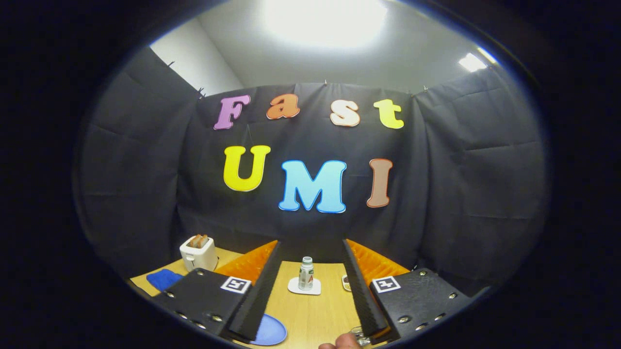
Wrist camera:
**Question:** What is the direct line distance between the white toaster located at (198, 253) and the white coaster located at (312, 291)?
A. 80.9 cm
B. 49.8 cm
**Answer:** B

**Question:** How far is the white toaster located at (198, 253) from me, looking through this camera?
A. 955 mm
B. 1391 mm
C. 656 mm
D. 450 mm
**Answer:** D

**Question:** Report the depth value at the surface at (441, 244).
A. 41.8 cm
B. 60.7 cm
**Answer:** B

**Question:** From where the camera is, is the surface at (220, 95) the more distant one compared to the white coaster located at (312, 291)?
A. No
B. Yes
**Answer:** B

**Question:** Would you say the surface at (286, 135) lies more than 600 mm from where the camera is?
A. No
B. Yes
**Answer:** B

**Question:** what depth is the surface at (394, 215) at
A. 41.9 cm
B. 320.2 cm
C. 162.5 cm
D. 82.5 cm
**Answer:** D

